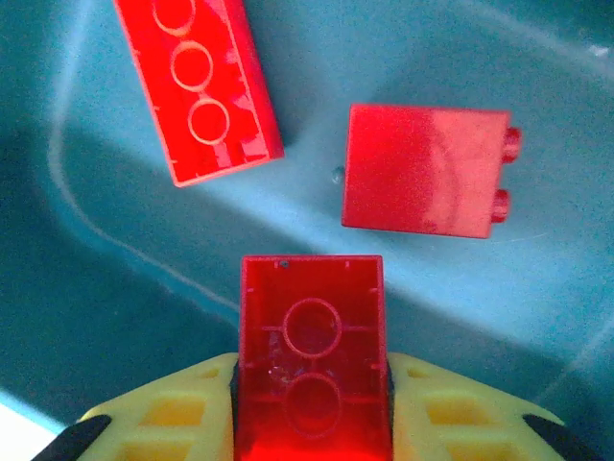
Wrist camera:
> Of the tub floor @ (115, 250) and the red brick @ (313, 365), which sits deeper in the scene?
tub floor
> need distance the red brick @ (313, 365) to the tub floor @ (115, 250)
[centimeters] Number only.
10.6
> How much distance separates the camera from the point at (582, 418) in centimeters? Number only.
12.5
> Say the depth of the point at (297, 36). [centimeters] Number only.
12.3
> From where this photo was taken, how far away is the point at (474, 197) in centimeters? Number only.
9.5
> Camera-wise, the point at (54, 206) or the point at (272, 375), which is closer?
point at (272, 375)
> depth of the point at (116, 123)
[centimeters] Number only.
13.9
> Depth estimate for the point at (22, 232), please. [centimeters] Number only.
13.0
